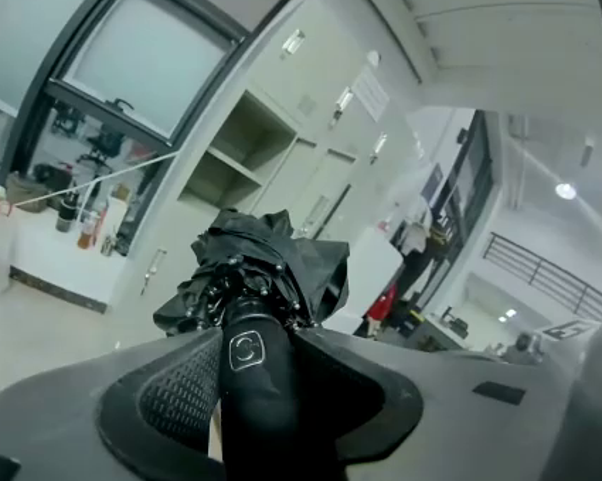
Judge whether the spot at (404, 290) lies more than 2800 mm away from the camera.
no

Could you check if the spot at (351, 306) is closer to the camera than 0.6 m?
no

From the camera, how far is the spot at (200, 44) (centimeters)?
roughly 88.5 cm

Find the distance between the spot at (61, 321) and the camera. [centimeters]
roughly 67.0 cm

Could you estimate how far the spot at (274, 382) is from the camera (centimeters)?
roughly 9.4 cm

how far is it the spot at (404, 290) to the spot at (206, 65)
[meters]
roughly 2.338 m

